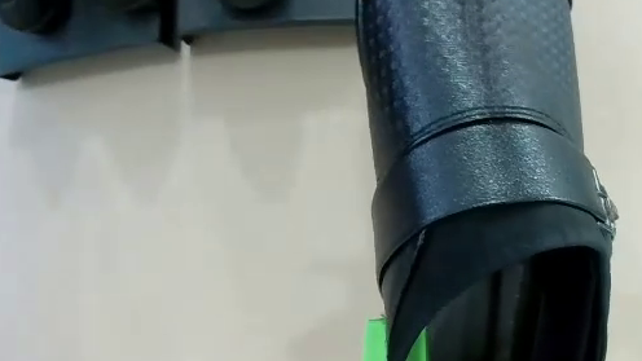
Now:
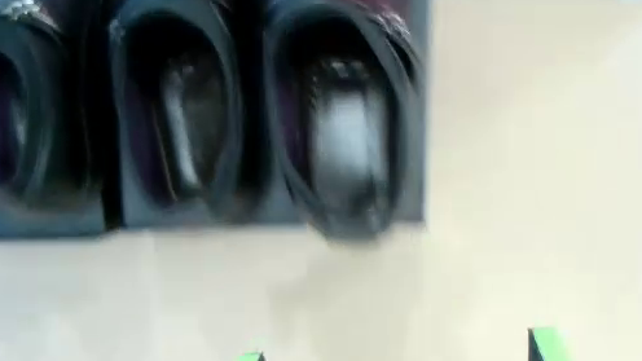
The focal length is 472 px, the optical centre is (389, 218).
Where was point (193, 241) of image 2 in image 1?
[224, 65]
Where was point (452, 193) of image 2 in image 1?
hidden
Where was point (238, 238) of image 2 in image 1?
[261, 61]
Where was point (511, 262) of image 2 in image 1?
hidden
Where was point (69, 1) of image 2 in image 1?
out of view
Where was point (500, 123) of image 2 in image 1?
out of view
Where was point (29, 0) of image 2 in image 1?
out of view
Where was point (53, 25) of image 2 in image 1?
out of view
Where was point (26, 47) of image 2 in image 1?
out of view
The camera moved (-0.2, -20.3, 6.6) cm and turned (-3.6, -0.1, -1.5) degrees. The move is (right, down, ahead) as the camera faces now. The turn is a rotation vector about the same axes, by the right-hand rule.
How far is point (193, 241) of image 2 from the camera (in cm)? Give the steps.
Match in image 1: (224, 65)
Lens distortion: too large to triangulate
Depth: about 36.0 cm
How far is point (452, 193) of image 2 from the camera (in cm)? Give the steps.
Match in image 1: hidden, so can't triangulate
Depth: about 38.3 cm
